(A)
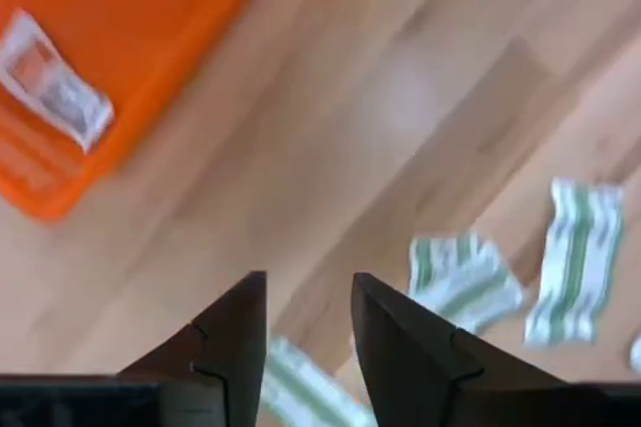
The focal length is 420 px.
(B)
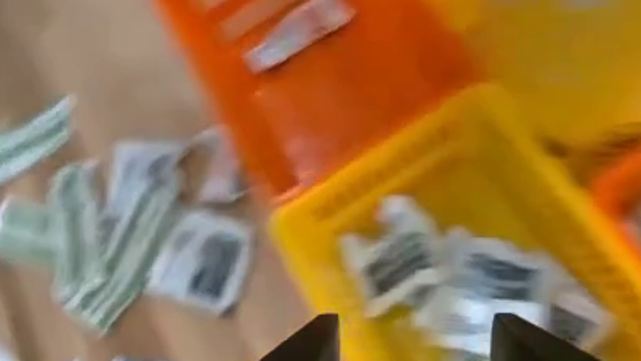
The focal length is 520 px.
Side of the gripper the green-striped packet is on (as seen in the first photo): right
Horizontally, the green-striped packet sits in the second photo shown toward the left.
